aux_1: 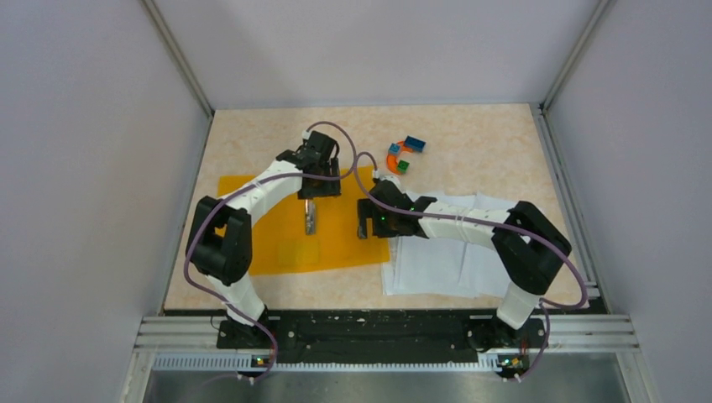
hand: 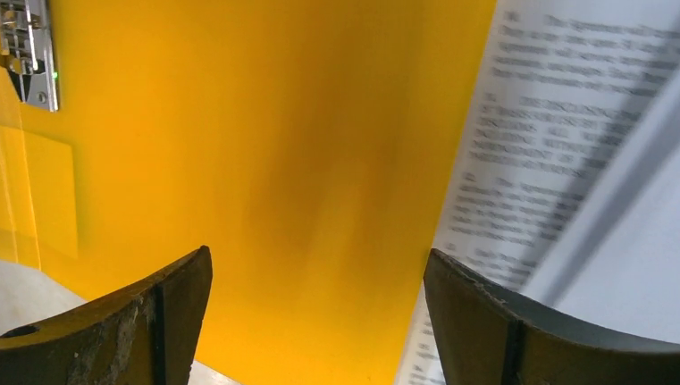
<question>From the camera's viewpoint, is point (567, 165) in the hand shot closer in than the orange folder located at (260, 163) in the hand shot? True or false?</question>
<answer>true</answer>
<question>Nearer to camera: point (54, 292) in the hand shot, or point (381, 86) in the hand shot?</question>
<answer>point (381, 86) in the hand shot</answer>
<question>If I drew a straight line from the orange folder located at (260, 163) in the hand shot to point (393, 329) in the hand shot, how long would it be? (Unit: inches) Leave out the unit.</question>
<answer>3.8</answer>
